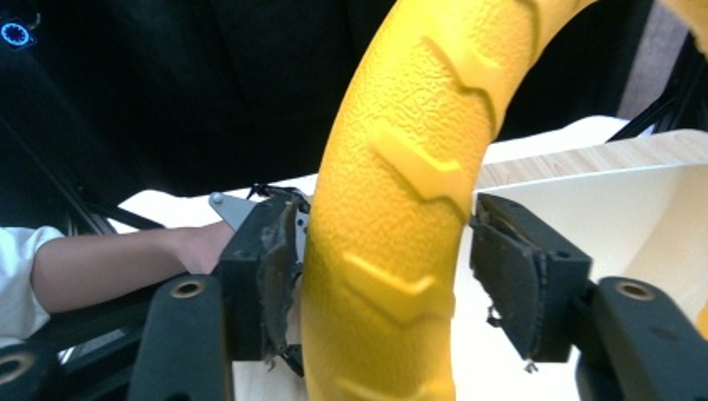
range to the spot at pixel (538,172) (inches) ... 18.0
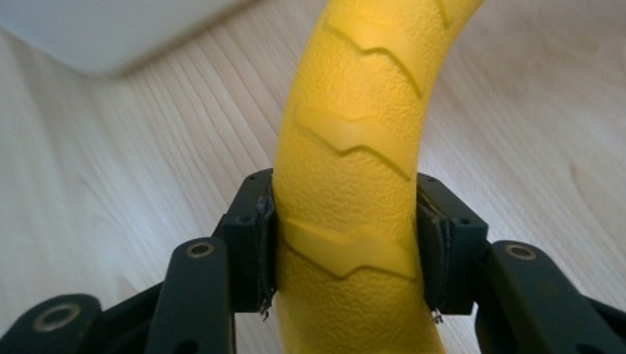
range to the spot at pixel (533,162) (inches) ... 6.3
